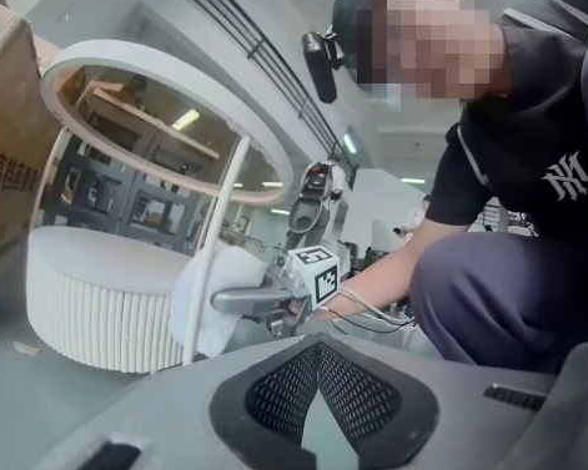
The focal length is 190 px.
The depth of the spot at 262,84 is 2.672 m.
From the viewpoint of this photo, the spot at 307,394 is 0.083 m away.
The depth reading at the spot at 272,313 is 0.282 m.
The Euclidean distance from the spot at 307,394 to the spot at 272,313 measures 0.206 m.
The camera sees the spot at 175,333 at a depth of 0.208 m.
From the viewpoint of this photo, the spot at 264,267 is 0.252 m away.
